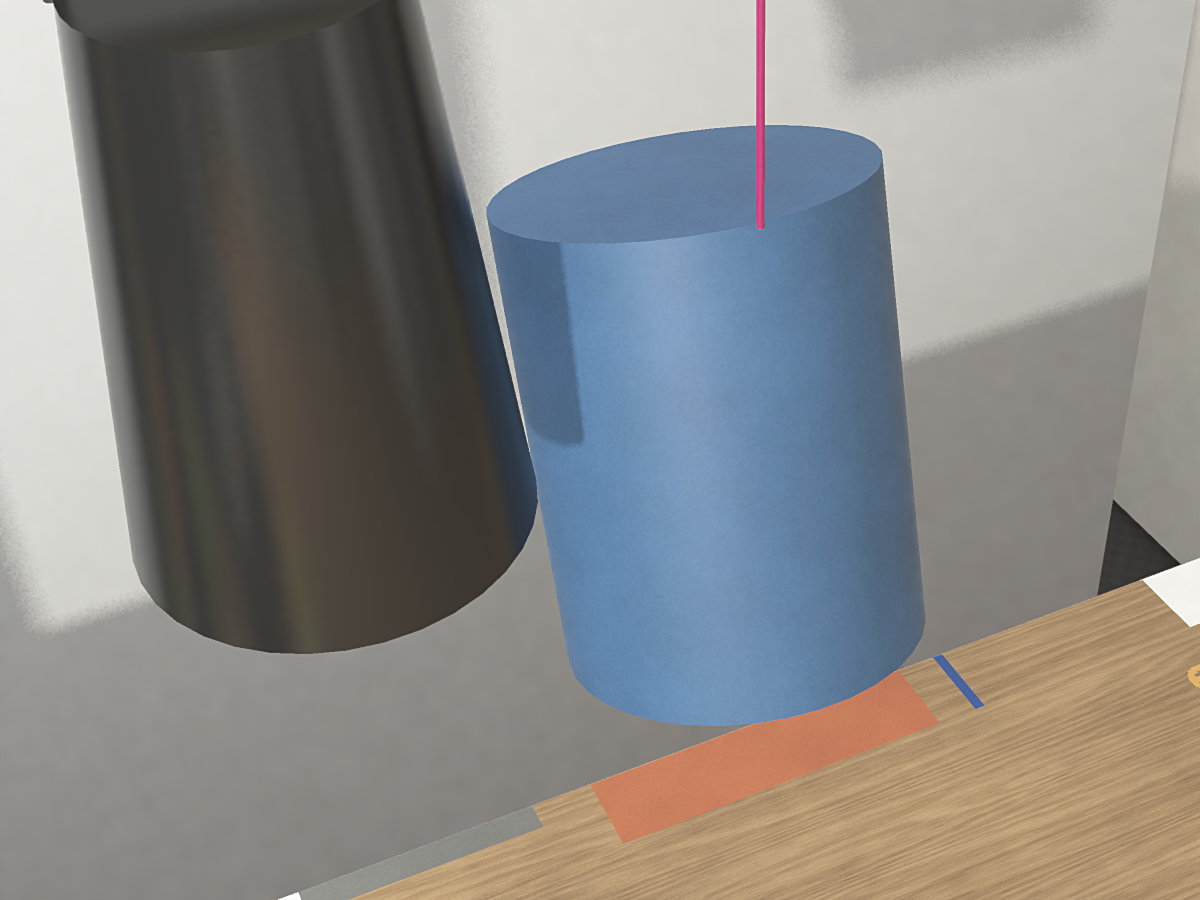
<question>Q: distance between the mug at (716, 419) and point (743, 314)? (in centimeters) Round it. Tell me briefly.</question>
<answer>Looks like 2 centimetres.</answer>
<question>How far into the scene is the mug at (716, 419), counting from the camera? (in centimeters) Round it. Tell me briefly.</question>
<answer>Close to 34 centimetres.</answer>
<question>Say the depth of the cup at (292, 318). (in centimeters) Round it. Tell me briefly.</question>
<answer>It's roughly 26 centimetres from the lens.</answer>
